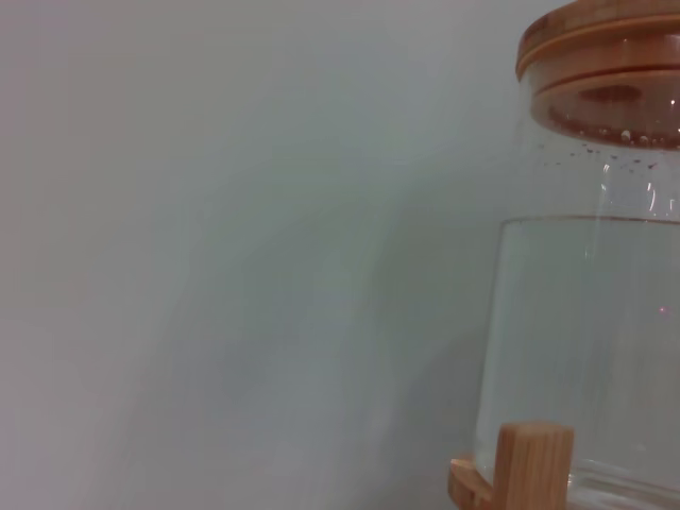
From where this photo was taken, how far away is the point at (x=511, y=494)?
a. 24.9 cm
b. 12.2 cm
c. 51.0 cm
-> a
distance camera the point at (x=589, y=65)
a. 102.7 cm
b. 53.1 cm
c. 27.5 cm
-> c
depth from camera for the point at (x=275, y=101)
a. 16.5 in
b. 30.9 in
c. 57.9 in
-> a
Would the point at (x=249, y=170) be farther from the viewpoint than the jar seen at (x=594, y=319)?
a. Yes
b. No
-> a
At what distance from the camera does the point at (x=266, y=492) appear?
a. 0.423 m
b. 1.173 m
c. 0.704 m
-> a
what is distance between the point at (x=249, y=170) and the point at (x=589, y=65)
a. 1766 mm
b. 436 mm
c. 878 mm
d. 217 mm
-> d
